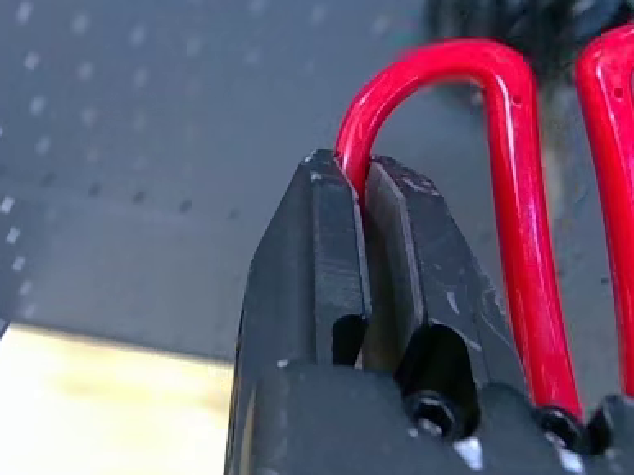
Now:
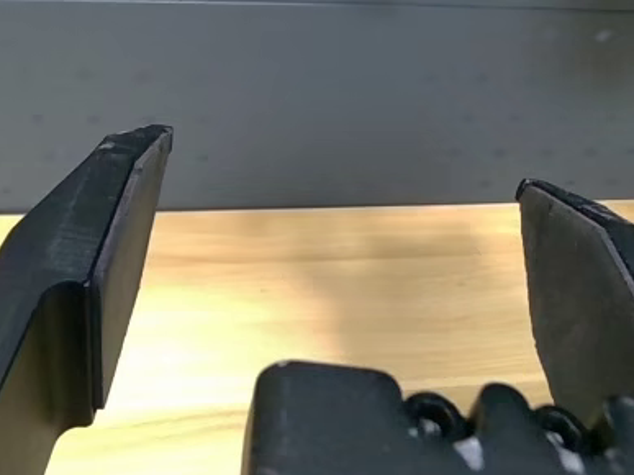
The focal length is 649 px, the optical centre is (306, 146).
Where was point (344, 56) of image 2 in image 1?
hidden
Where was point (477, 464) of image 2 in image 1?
on the gripper
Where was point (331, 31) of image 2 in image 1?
hidden
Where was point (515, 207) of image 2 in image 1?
out of view
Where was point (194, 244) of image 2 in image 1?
hidden
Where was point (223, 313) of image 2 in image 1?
hidden
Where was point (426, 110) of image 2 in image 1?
[581, 343]
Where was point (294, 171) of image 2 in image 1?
hidden
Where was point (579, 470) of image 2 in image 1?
on the gripper
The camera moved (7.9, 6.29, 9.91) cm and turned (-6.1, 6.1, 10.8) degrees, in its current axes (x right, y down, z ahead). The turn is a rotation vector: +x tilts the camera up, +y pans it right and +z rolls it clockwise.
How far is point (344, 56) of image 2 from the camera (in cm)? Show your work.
Match in image 1: hidden, so can't triangulate
Estimated depth ~ 27.4 cm
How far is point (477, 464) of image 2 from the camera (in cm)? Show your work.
Match in image 1: it moves with the camera, so can't triangulate
Estimated depth ~ 5.9 cm
